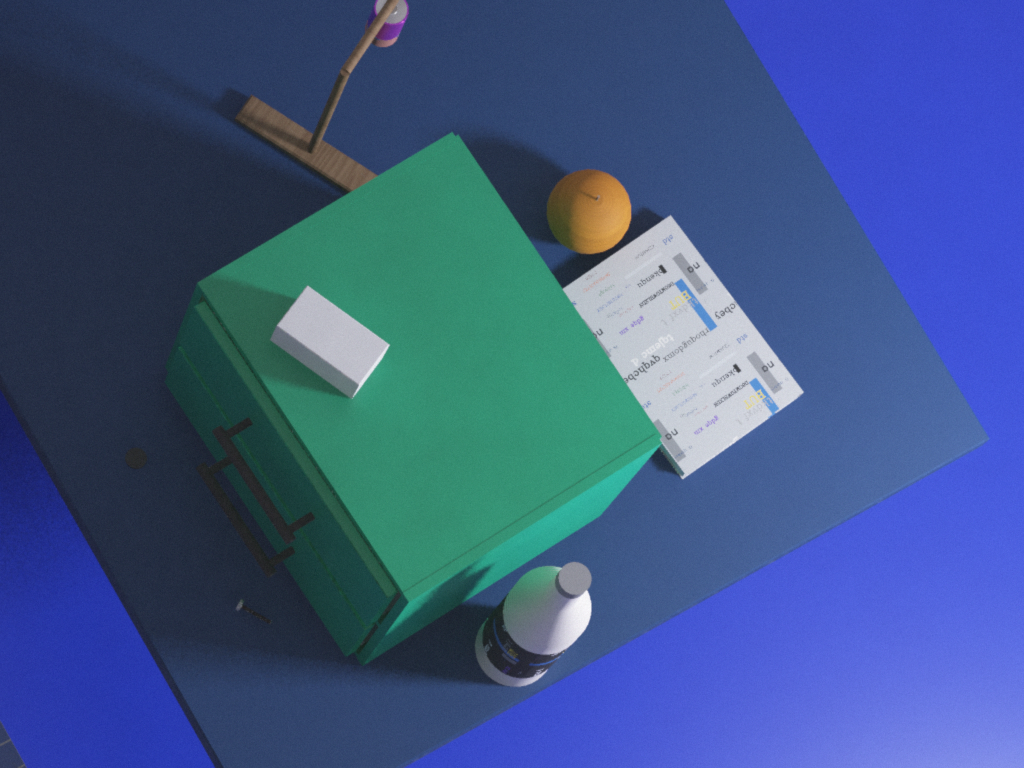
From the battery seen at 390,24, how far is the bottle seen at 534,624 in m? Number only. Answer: 0.59
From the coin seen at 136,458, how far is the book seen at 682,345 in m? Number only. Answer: 0.55
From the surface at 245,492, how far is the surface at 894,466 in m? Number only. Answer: 0.66
